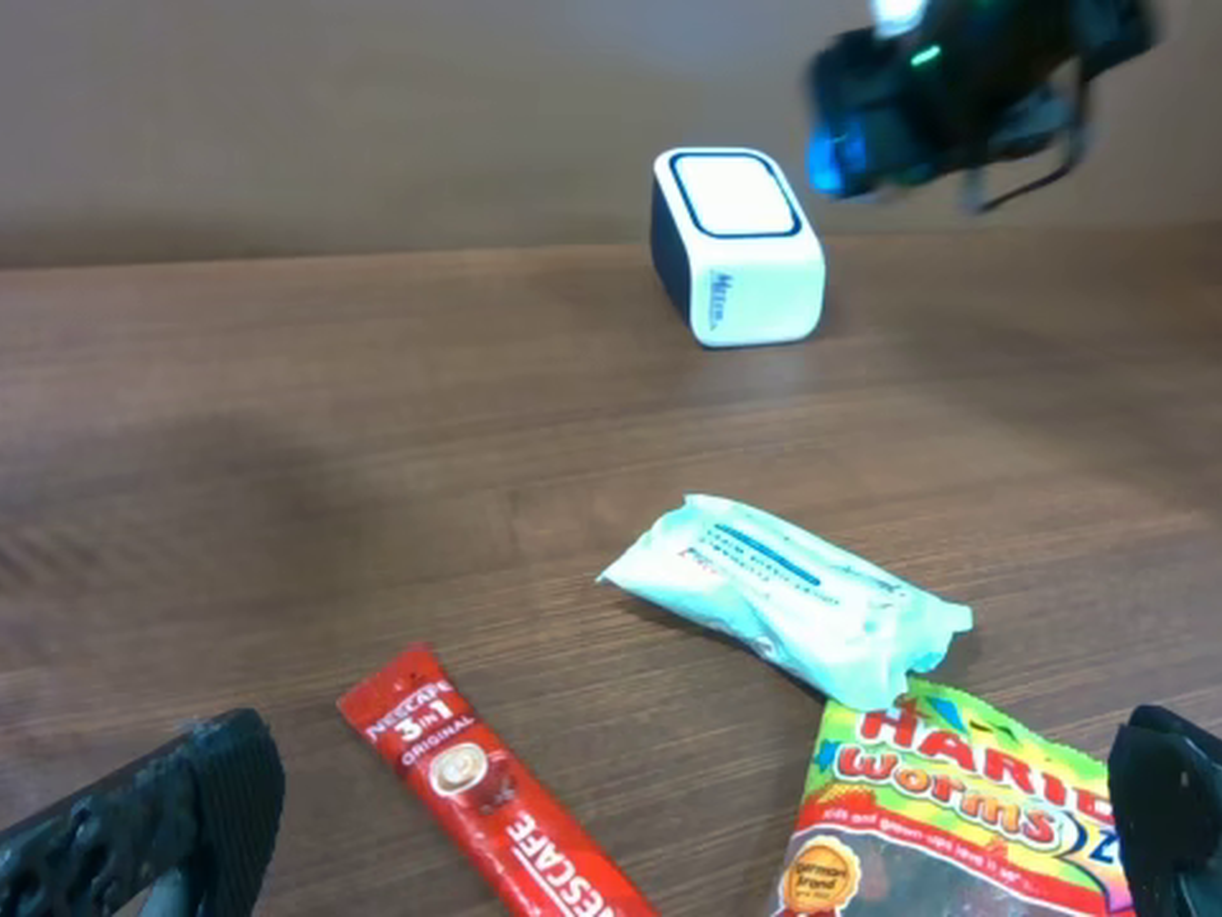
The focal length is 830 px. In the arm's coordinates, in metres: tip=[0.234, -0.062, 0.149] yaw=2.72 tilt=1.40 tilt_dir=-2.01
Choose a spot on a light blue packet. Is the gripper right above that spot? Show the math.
Light blue packet: at (734, 569)
Where the gripper would land: below the image
Error right in the image ~ 0.026 m
Error up in the image ~ 0.179 m
Image right, in the arm's axes = (cos(yaw), sin(yaw)) = (cos(2.72), sin(2.72)) = (-0.912, 0.409)
Image up, in the arm's axes = (-sin(yaw), cos(yaw)) = (-0.409, -0.912)
Move = error right * image right + error up * image up = 0.026 * (-0.912, 0.409) + 0.179 * (-0.409, -0.912) = (-0.097, -0.153) m
New position = tip + move = (0.234, -0.062) + (-0.097, -0.153) = (0.137, -0.215) m
Length of the move = sqrt((-0.097)**2 + (-0.153)**2) = 0.181 m
Lined up (within 0.02 m)? 0.181 >= 0.02, so no
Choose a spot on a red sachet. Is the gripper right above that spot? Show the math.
Red sachet: at (535, 854)
Where the gripper would land: below the image
Error right in the image ~ -0.032 m
Error up in the image ~ 0.069 m
Image right, in the arm's axes = (cos(yaw), sin(yaw)) = (cos(2.72), sin(2.72)) = (-0.912, 0.409)
Image up, in the arm's axes = (-sin(yaw), cos(yaw)) = (-0.409, -0.912)
Move = error right * image right + error up * image up = -0.032 * (-0.912, 0.409) + 0.069 * (-0.409, -0.912) = (0.001, -0.076) m
New position = tip + move = (0.234, -0.062) + (0.001, -0.076) = (0.235, -0.138) m
Length of the move = sqrt(0.001**2 + (-0.076)**2) = 0.076 m
Lined up (within 0.02 m)? 0.076 >= 0.02, so no
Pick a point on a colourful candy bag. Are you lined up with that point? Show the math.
Colourful candy bag: at (953, 826)
Where the gripper would land: below the image
Error right in the image ~ 0.088 m
Error up in the image ~ 0.075 m
Image right, in the arm's axes = (cos(yaw), sin(yaw)) = (cos(2.72), sin(2.72)) = (-0.912, 0.409)
Image up, in the arm's axes = (-sin(yaw), cos(yaw)) = (-0.409, -0.912)
Move = error right * image right + error up * image up = 0.088 * (-0.912, 0.409) + 0.075 * (-0.409, -0.912) = (-0.111, -0.032) m
New position = tip + move = (0.234, -0.062) + (-0.111, -0.032) = (0.123, -0.094) m
Length of the move = sqrt((-0.111)**2 + (-0.032)**2) = 0.116 m
Lined up (within 0.02 m)? 0.116 >= 0.02, so no
